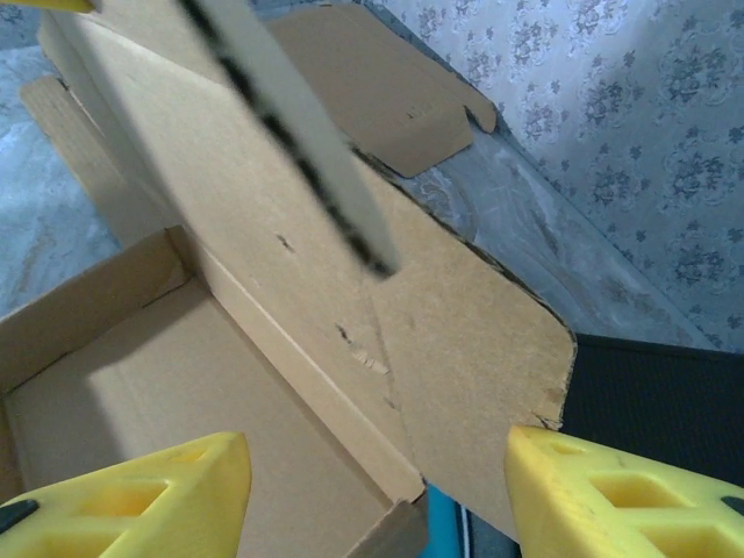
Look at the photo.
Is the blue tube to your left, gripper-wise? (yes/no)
No.
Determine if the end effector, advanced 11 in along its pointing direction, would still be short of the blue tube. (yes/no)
No.
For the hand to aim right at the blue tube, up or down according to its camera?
Down.
